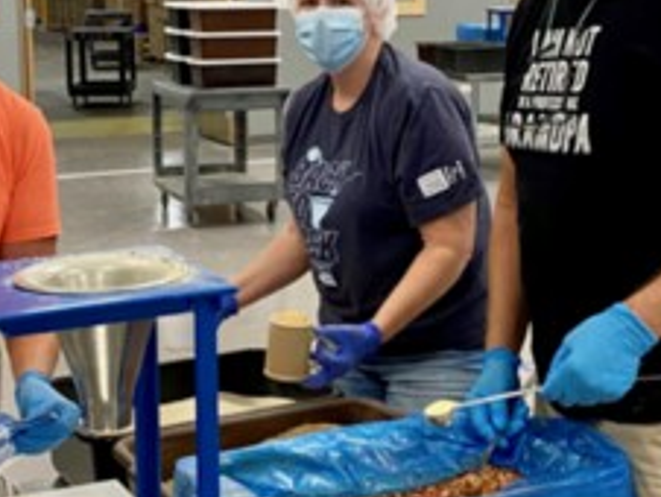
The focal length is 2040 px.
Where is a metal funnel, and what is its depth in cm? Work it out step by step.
Pixel: (112, 340)
Endpoints: (103, 437), (106, 252)
Size in pixels = √((106 − 103)² + (437 − 252)²) = 185 px
Actual size ≈ 22.2 cm
Distance = focal length × actual size ÷ size in pixels = 2040 × 22.2 ÷ 185 = 244.8 cm
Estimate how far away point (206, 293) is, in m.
2.379
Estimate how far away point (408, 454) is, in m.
2.769
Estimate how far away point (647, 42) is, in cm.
269.1
